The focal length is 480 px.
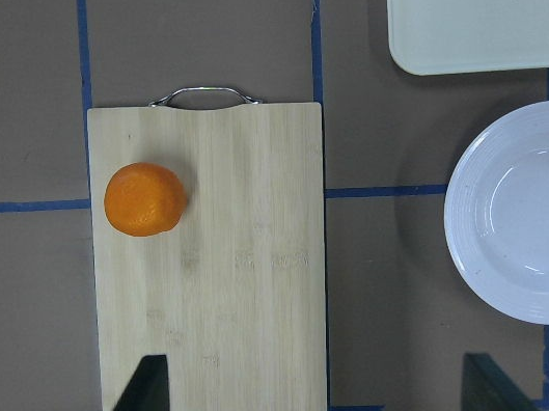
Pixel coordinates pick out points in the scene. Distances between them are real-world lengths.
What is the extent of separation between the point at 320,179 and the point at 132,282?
0.748 ft

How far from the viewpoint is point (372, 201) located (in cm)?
51.1

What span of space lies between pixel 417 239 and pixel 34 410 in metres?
0.466

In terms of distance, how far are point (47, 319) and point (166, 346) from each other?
0.137 m

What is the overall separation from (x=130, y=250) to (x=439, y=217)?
33.1 centimetres

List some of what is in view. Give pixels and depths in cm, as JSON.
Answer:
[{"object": "orange", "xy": [145, 199], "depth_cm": 44.1}]

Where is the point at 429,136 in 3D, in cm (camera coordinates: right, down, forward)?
(16.2, -7.3, 50.3)

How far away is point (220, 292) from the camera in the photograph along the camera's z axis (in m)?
0.512

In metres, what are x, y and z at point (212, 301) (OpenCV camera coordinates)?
(-0.066, 0.102, 0.514)

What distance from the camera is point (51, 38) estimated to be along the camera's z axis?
1.639ft

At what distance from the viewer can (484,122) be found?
50.0cm

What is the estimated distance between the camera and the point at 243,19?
49.3cm

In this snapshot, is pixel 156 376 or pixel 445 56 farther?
pixel 445 56

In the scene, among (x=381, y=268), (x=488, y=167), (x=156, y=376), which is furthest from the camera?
(x=381, y=268)

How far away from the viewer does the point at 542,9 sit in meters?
0.485

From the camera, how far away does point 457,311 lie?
0.523 m

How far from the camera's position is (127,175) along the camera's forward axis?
447mm

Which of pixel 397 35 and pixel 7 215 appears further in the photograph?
pixel 7 215
